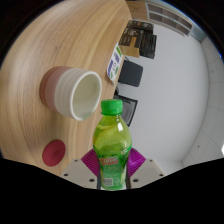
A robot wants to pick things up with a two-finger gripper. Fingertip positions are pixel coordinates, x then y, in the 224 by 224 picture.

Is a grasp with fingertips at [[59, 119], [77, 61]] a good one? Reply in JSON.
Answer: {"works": true}

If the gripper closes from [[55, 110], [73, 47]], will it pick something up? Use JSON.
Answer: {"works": false, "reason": "slips"}

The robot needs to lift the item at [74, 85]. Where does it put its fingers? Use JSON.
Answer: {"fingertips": [[66, 119], [83, 66]]}

